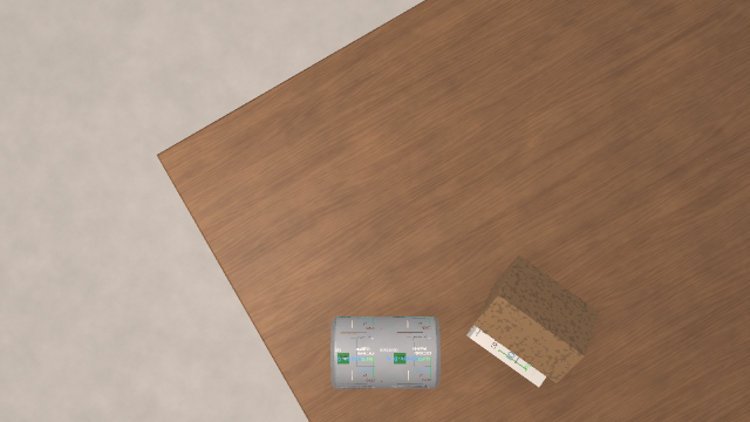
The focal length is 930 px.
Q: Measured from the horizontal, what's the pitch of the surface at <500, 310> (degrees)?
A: 41
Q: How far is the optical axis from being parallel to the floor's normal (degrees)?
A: 4
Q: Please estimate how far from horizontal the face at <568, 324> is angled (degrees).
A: 49
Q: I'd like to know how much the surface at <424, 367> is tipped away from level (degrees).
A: 19
